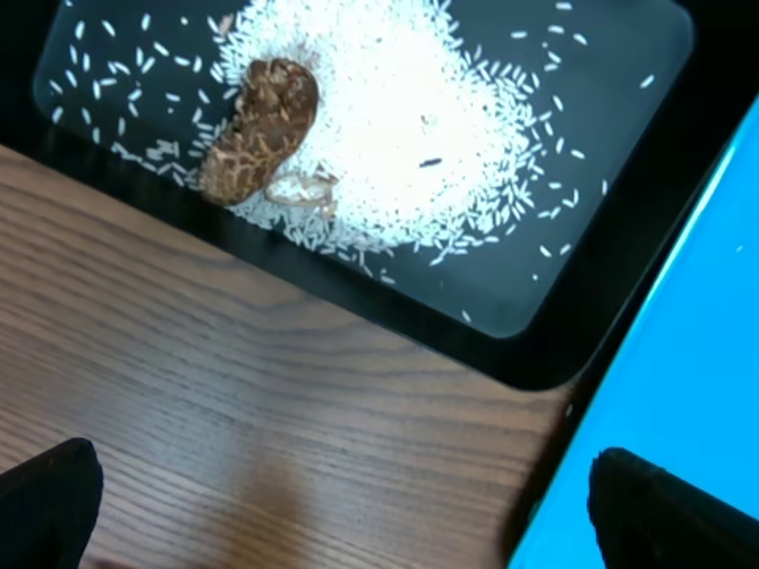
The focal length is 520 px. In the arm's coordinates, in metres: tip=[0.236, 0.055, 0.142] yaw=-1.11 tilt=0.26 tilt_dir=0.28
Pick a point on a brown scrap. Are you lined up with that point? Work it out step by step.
Brown scrap: pixel (261, 128)
Where the gripper would land: (332, 305)
Gap right in the picture ≈ -0.027 m
Gap up in the picture ≈ 0.071 m
Picture right, in the arm's axes = (cos(yaw), sin(yaw)) = (cos(-1.11), sin(-1.11)) = (0.445, -0.896)
Picture up, in the arm's axes = (-sin(yaw), cos(yaw)) = (0.896, 0.445)
Move = gap right * picture right + gap up * picture up = -0.027 * (0.445, -0.896) + 0.071 * (0.896, 0.445) = (0.052, 0.056) m
Target = tip + move = (0.236, 0.055) + (0.052, 0.056) = (0.288, 0.111) m
Length of the move = sqrt(0.052^2 + 0.056^2) = 0.076 m
Lined up (within 0.02 m)? 0.076 >= 0.02, so no
